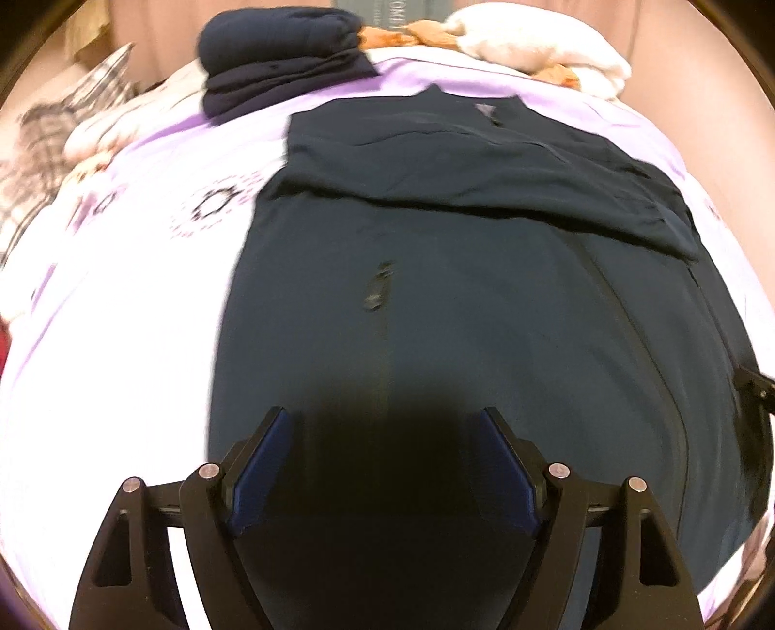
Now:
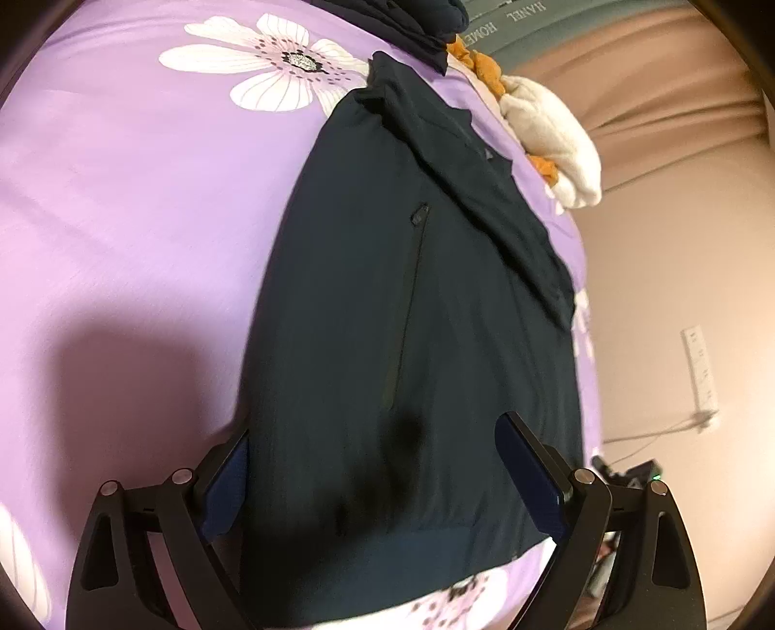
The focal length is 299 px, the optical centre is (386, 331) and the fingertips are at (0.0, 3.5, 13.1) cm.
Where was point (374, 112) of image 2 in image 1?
[295, 193]
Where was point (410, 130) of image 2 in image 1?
[335, 181]
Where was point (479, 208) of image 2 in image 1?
[480, 195]
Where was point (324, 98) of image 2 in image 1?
[238, 226]
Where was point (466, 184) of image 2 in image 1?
[447, 181]
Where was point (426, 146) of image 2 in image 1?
[371, 179]
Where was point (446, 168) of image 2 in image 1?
[408, 185]
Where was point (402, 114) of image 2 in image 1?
[318, 172]
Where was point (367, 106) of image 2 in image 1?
[284, 194]
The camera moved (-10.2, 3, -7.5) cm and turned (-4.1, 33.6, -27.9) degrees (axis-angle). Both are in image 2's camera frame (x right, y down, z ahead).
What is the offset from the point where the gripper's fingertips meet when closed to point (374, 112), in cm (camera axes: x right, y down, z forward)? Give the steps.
Same point in image 1: (295, 193)
Lens distortion: large, but it has little effect on this depth
Corrected for the turn = (295, 193) rotated by (4.1, -33.6, 27.9) degrees = (163, 16)
Parallax in x = 163 − 374 = -211 px
Pixels from centre = 163 − 386 = -223 px
Depth = (focal length × move right − pixels from centre × move ahead) / parallax = (299 × (-10.2) − (-223) × (-7.5)) / (-211) = (-3049.8 − 1672.5) / (-211) = -4722.3 / (-211) = 22.4 cm
Right of the camera ≈ -1.2 cm
Down from the camera ≈ -20.4 cm
Offset = (right, down, depth) − fingertips = (-1.2, -20.4, 22.4) − (0.0, 3.5, 13.1) = (-1.2, -23.9, 9.3) cm
Between the fingers? no
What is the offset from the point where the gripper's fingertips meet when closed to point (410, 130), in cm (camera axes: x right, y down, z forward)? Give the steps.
Same point in image 1: (335, 181)
Lens distortion: large, but it has little effect on this depth
Corrected for the turn = (335, 181) rotated by (4.1, -33.6, 27.9) degrees = (229, 55)
Parallax in x = 229 − 410 = -181 px
Pixels from centre = 229 − 386 = -157 px
Depth = (focal length × move right − pixels from centre × move ahead) / parallax = (299 × (-10.2) − (-157) × (-7.5)) / (-181) = (-3049.8 − 1177.5) / (-181) = -4227.3 / (-181) = 23.4 cm
Right of the camera ≈ 2.3 cm
Down from the camera ≈ -18.9 cm
Offset = (right, down, depth) − fingertips = (2.3, -18.9, 23.4) − (0.0, 3.5, 13.1) = (2.3, -22.4, 10.3) cm
Between the fingers? no
